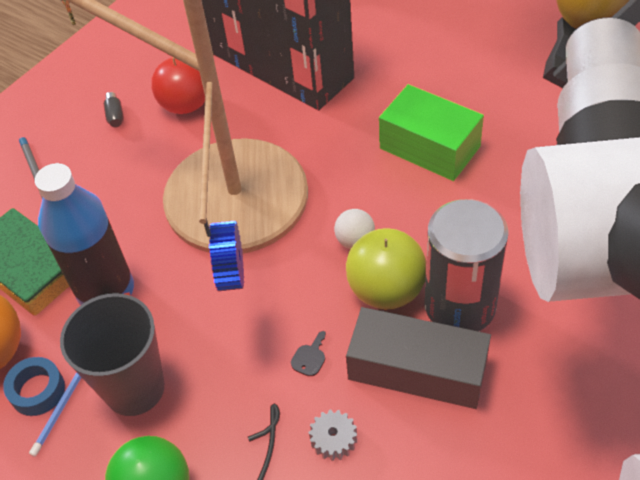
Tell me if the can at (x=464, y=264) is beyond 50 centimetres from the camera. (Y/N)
Y
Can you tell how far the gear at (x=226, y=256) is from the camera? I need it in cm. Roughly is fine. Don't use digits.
seventy centimetres
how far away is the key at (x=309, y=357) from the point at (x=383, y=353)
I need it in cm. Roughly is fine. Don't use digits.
eight centimetres
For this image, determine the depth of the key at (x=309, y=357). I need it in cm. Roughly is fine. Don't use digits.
eighty-one centimetres
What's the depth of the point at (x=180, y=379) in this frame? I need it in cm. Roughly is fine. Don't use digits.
eighty-one centimetres
